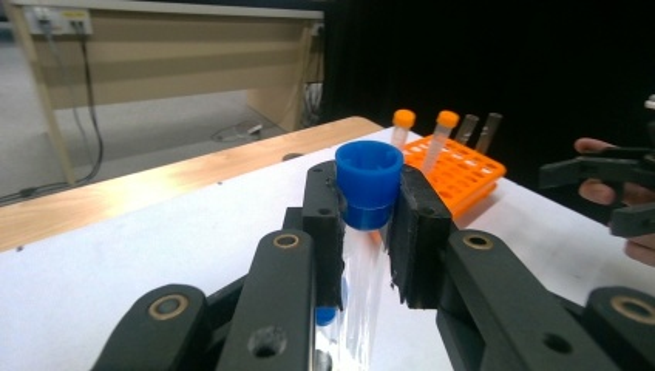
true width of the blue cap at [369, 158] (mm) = 17
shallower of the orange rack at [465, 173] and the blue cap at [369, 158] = blue cap
